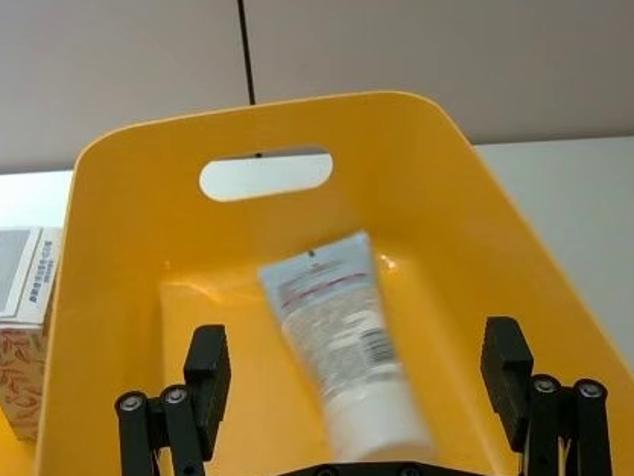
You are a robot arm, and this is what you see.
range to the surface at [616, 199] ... 42.1 centimetres
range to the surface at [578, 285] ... 36.6 centimetres
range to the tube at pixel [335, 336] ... 31.2 centimetres
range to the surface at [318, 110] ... 31.7 centimetres
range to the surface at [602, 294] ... 36.0 centimetres
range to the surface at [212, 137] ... 31.0 centimetres
